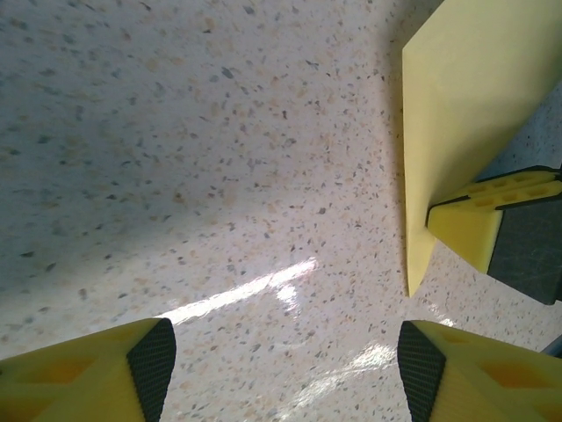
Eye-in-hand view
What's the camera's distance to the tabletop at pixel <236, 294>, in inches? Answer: The camera is 6 in from the tabletop at pixel <236, 294>.
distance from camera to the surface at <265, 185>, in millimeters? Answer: Somewhere near 148 mm.
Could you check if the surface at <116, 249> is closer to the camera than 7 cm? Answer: no
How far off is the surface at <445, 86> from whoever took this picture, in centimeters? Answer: Estimated at 18 cm.
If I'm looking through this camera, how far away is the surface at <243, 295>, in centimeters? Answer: Roughly 15 cm from the viewpoint.
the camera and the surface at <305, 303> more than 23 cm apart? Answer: no
